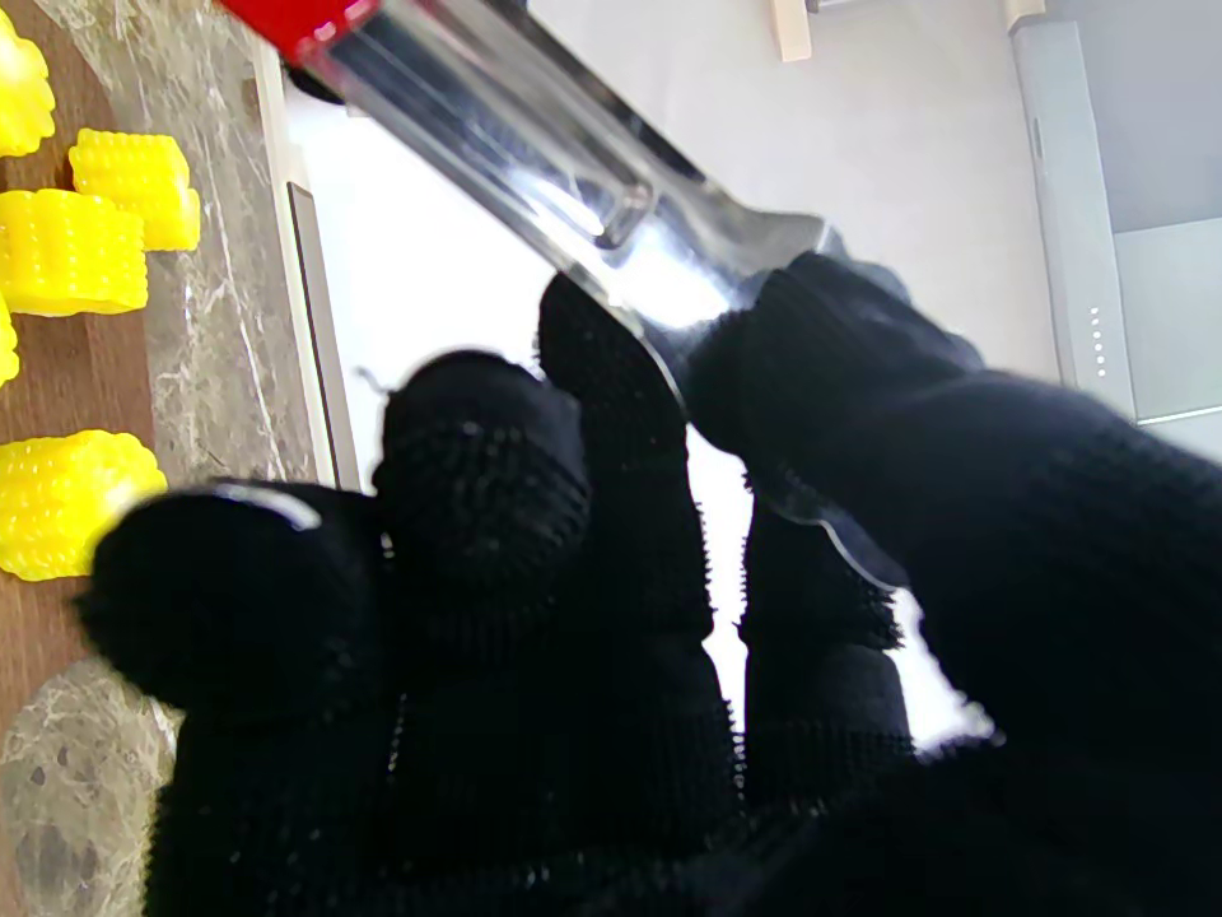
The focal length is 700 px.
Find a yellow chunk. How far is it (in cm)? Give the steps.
Position in the image: (55, 237)
Edge pixels: (53, 190), (56, 314)
Apparent span = √((56 − 53)² + (314 − 190)²) = 124 px
True span ≈ 3.8 cm
Depth = focal length × true span / apparent span = 700 × 3.8 / 124 = 21.5 cm
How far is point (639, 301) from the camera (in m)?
0.092
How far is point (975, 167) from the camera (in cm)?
60.0
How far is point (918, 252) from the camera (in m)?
0.606
